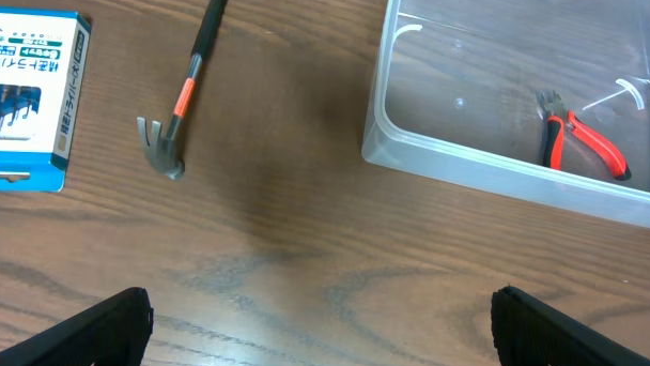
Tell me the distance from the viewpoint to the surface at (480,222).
0.311 meters
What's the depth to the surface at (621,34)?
0.376 meters
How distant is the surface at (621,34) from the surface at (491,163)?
0.302 meters
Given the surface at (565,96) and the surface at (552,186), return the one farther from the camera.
The surface at (565,96)
